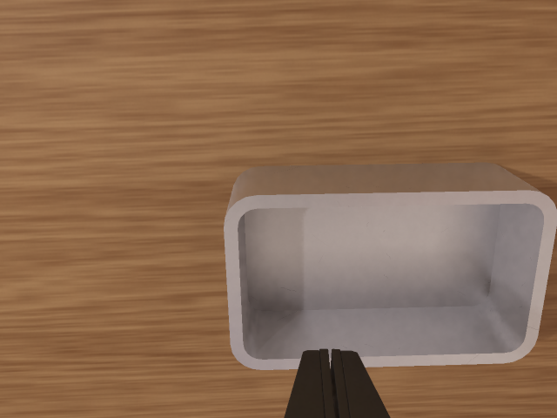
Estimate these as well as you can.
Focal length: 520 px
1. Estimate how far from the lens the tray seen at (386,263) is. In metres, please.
The depth is 0.230 metres.
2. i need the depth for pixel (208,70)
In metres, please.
About 0.205 metres from the camera.
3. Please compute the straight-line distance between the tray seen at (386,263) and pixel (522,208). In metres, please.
Roughly 0.061 metres in a straight line.
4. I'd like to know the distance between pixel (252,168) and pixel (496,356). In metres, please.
It comes to 0.123 metres.
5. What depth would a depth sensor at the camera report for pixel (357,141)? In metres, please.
It's roughly 0.215 metres from the lens.
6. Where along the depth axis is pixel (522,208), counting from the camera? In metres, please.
0.201 metres, roughly.
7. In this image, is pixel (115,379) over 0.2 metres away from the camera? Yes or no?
yes
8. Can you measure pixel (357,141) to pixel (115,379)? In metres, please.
Close to 0.161 metres.
